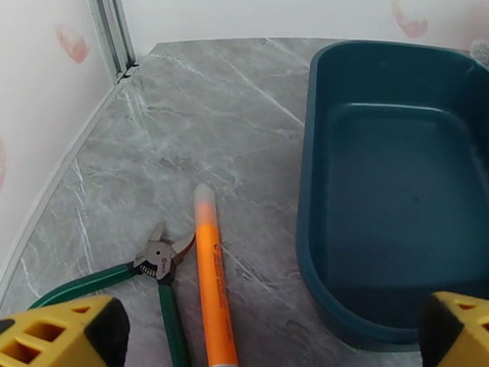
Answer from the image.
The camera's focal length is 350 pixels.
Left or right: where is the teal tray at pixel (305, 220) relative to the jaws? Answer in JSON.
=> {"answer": "right"}
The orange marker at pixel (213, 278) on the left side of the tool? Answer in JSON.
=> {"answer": true}
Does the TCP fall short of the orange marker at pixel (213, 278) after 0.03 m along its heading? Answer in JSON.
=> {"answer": true}
